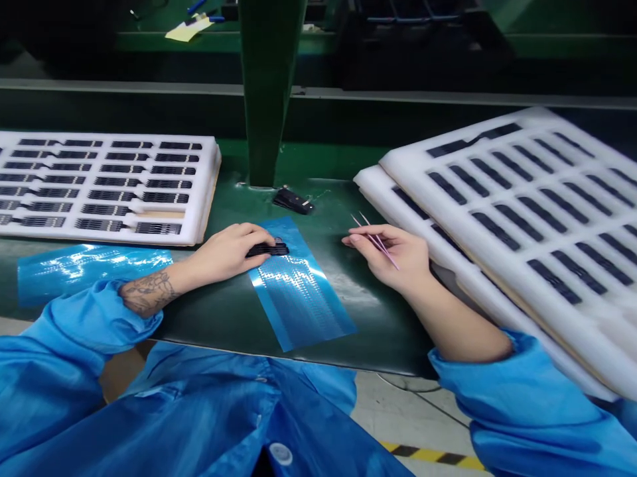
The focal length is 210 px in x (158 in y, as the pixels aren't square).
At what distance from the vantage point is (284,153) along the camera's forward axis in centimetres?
42.3

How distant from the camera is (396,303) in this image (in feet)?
1.221

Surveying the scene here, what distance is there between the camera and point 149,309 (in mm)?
208

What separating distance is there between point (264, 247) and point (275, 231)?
0.179 ft

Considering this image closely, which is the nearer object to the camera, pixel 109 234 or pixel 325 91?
pixel 109 234

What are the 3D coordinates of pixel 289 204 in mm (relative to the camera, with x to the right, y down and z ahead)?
(-50, -77, 361)

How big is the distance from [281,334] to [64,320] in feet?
0.879

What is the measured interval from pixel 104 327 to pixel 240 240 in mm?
205

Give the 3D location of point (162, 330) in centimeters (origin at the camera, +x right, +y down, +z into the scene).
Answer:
(-22.8, 18.6, 25.8)

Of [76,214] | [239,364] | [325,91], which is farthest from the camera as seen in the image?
[325,91]

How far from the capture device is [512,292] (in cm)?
33.9

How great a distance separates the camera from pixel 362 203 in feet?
1.390

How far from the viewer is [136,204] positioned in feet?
0.816

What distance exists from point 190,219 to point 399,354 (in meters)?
0.381

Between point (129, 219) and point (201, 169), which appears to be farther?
point (201, 169)

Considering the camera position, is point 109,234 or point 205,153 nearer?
point 109,234

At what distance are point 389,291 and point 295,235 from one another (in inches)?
7.28

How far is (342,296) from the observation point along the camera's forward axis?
34.1 centimetres

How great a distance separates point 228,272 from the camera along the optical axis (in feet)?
0.835

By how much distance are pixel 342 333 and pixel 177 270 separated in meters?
0.254

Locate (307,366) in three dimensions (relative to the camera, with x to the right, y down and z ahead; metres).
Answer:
(-0.023, 0.320, 0.410)

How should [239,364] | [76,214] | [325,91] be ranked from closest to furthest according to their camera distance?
[76,214] → [239,364] → [325,91]

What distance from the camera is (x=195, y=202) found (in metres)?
0.277
